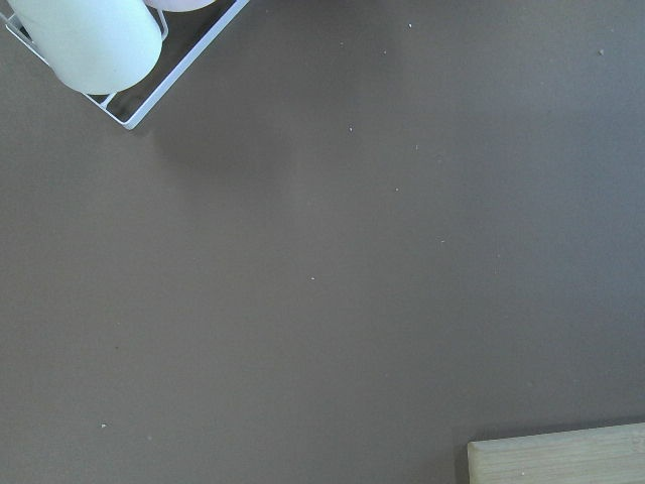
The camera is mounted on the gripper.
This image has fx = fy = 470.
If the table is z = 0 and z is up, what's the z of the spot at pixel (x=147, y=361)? Its height is 0.0 centimeters.
